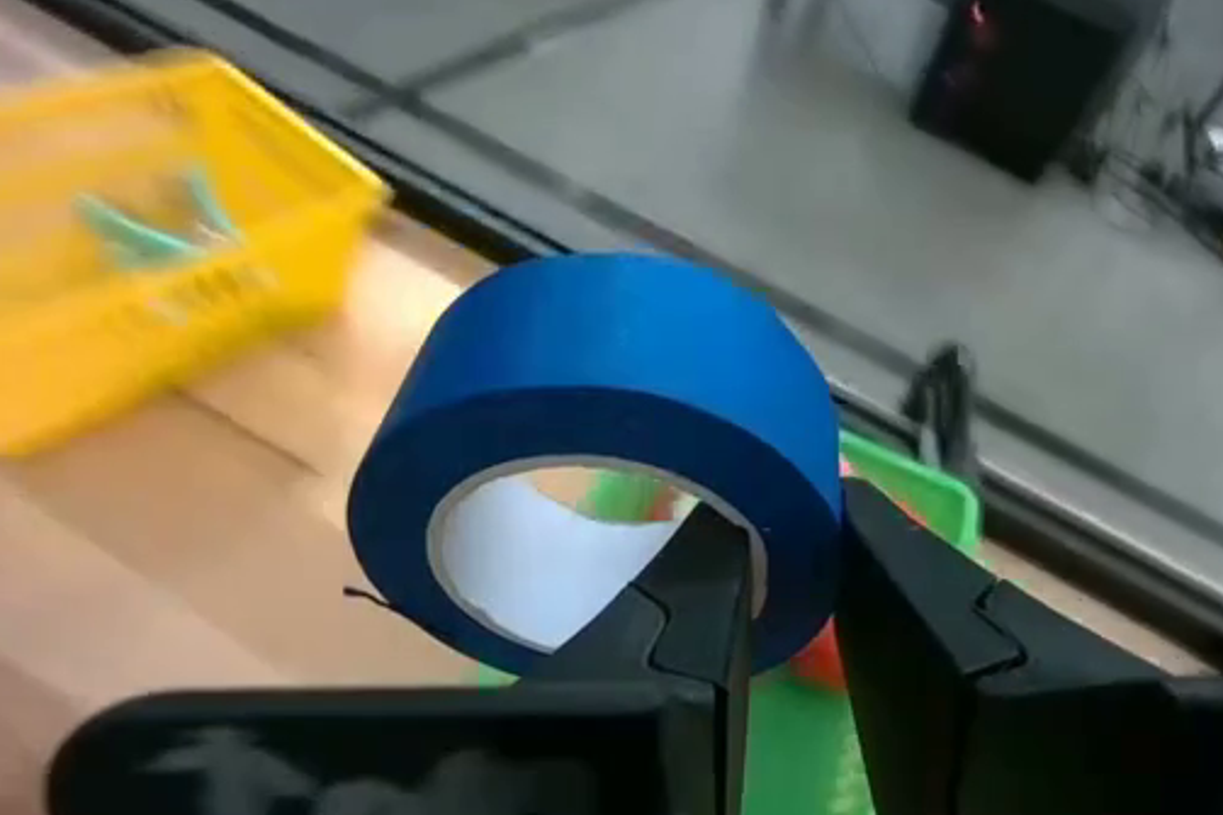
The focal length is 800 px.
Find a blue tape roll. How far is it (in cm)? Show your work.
Position in the image: (604, 358)
Opposite edges: (359, 468), (836, 458)
Apparent size = √((836 − 359)² + (468 − 458)²) = 477 px
Actual size ≈ 5.6 cm
Distance from the camera = focal length × actual size / apparent size = 800 × 5.6 / 477 = 9.4 cm
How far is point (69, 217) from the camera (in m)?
0.302
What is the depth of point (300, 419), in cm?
28.5
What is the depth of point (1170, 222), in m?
2.819
